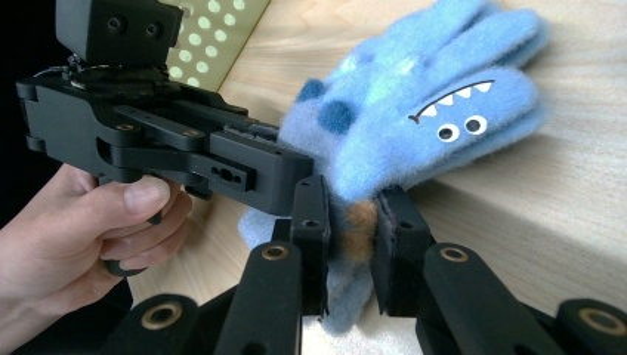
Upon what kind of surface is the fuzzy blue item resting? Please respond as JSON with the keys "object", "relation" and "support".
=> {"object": "fuzzy blue glove", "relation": "on", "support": "light wooden surface"}
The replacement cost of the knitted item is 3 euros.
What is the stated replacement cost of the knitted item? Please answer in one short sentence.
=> The stated replacement cost is 3 euros.
Between the spot at column 543, row 37 and the spot at column 451, row 127, which is at greater depth?
=> the spot at column 543, row 37
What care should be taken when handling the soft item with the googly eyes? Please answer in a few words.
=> Grip the fabric gently, avoiding the eyes.
Quick one: the spot at column 507, row 204 nearer the lens than the spot at column 243, row 256? Write 1 for yes and 0 for no.
=> 1
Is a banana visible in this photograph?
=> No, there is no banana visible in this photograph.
I'm trying to figure out if the glove near column 436, row 95 or the spot at column 138, row 179 is closer to the camera. Which?
=> the glove near column 436, row 95
